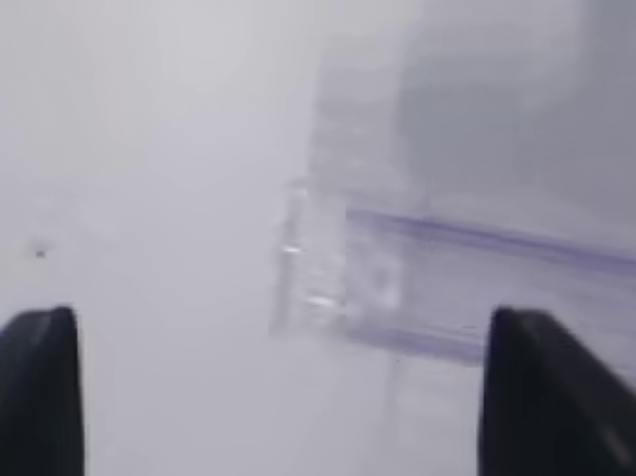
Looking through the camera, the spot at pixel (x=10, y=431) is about 9.5 centimeters away.
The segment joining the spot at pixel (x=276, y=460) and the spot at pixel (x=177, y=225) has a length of 6.5 centimeters.
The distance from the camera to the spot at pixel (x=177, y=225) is 30.0 centimeters.
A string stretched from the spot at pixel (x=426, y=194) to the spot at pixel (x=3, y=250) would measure 10.9 centimeters.
